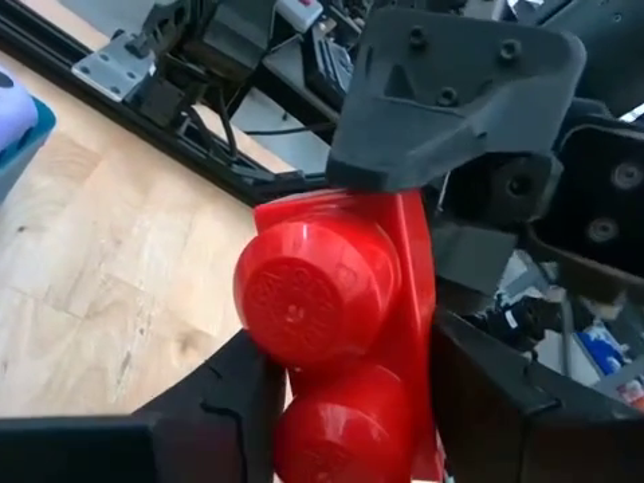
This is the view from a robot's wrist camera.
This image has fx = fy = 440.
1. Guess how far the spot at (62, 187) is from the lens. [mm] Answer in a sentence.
In this image, the depth of the spot at (62, 187) is roughly 321 millimetres.
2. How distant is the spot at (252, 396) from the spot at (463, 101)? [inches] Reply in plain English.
Straight-line distance, the spot at (463, 101) to the spot at (252, 396): 3.9 inches.
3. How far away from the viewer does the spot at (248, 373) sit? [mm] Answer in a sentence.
From where the picture was taken, the spot at (248, 373) is about 70 millimetres away.
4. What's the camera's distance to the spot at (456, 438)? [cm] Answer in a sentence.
The distance from the camera to the spot at (456, 438) is 8.2 centimetres.
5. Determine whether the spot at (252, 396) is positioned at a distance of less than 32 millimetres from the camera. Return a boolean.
false
